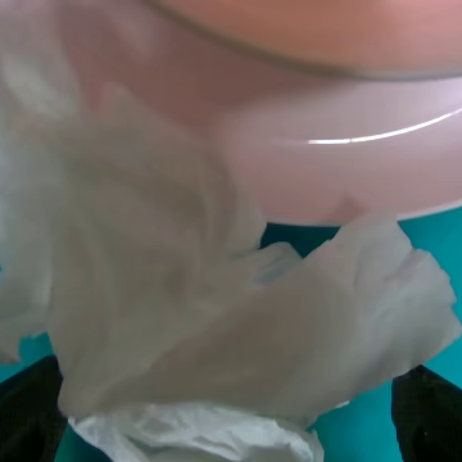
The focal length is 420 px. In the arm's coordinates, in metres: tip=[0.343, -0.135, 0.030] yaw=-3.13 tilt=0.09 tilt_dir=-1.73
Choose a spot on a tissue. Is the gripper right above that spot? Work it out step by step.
Tissue: pixel (222, 335)
Where the gripper would land: (229, 380)
Offset right in the picture ≈ -0.002 m
Offset up in the picture ≈ 0.018 m
Picture right, in the arm's axes = (cos(yaw), sin(yaw)) = (cos(-3.13), sin(-3.13)) = (-1.000, -0.012)
Picture up, in the arm's axes = (-sin(yaw), cos(yaw)) = (0.012, -1.000)
Move = offset right × picture right + offset up × picture up = -0.002 × (-1.000, -0.012) + 0.018 × (0.012, -1.000) = (0.002, -0.018) m
Goal = tip + move = (0.343, -0.135) + (0.002, -0.018) = (0.345, -0.153) m
Distance to move = √(0.002² + (-0.018)²) = 0.018 m
Lined up (within 0.02 m)? 0.018 < 0.02, so yes
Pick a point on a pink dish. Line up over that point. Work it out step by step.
Pink dish: pixel (381, 39)
Where the gripper would land: (229, 380)
Offset right in the picture ≈ 0.032 m
Offset up in the picture ≈ 0.073 m
Picture right, in the arm's axes = (cos(yaw), sin(yaw)) = (cos(-3.13), sin(-3.13)) = (-1.000, -0.012)
Picture up, in the arm's axes = (-sin(yaw), cos(yaw)) = (0.012, -1.000)
Move = offset right × picture right + offset up × picture up = 0.032 × (-1.000, -0.012) + 0.073 × (0.012, -1.000) = (-0.031, -0.073) m
Goal = tip + move = (0.343, -0.135) + (-0.031, -0.073) = (0.312, -0.208) m
Distance to move = √((-0.031)² + (-0.073)²) = 0.079 m
Lined up to begin with (within 0.02 m)? 0.079 ≥ 0.02, so no
